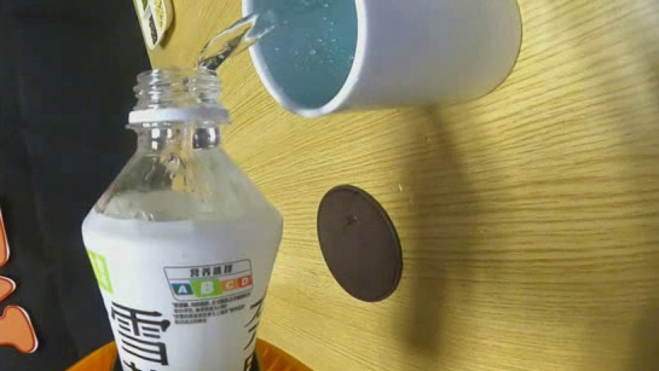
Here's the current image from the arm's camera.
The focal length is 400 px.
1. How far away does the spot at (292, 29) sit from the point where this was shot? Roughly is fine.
Around 0.15 m
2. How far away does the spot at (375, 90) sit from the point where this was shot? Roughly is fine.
Around 0.13 m
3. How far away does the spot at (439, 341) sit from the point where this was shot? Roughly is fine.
Around 0.26 m
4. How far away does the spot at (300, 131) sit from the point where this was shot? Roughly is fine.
Around 0.36 m
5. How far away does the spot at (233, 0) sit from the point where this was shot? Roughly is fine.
Around 0.38 m
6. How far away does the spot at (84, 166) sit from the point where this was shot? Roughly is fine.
Around 0.62 m
